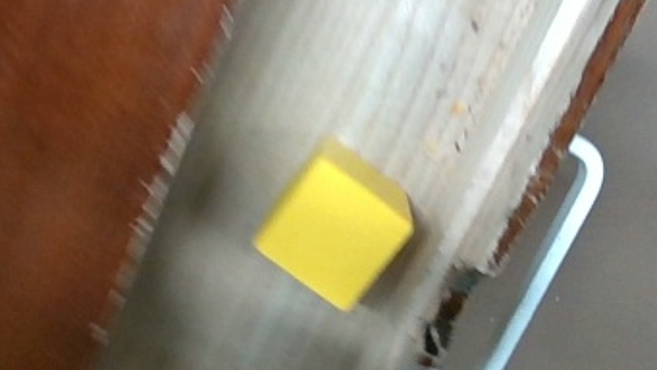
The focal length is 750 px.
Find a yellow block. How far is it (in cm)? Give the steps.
Position in the image: (336, 228)
Endpoints: (290, 189), (388, 263)
Size in pixels = √((388 − 290)² + (263 − 189)²) = 123 px
Actual size ≈ 5.1 cm
Depth = focal length × actual size / size in pixels = 750 × 5.1 / 123 = 31.1 cm
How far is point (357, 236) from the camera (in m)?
0.31
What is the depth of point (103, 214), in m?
0.28
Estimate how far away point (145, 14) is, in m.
0.26
